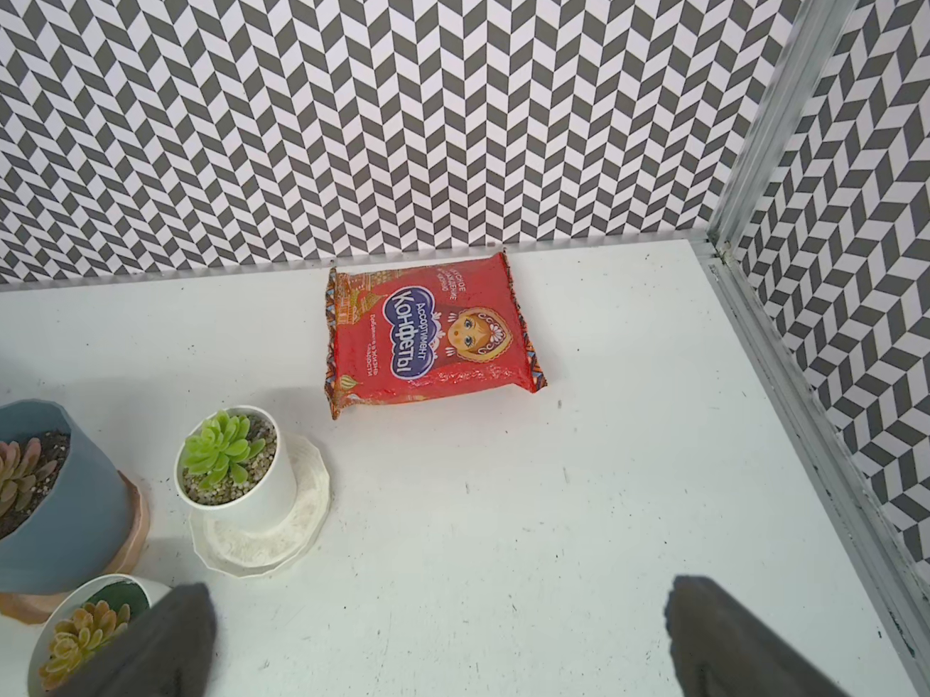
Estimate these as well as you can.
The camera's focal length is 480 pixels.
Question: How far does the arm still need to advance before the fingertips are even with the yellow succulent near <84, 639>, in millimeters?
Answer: 155 mm

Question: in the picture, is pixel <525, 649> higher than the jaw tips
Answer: no

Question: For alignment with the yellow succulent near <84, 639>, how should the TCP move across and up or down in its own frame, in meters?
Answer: left 0.238 m and down 0.270 m

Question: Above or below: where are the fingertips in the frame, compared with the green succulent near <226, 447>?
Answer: below

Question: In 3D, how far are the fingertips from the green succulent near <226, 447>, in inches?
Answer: 13.8 in

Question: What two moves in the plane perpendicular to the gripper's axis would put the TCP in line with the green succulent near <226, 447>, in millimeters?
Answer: left 150 mm and down 185 mm

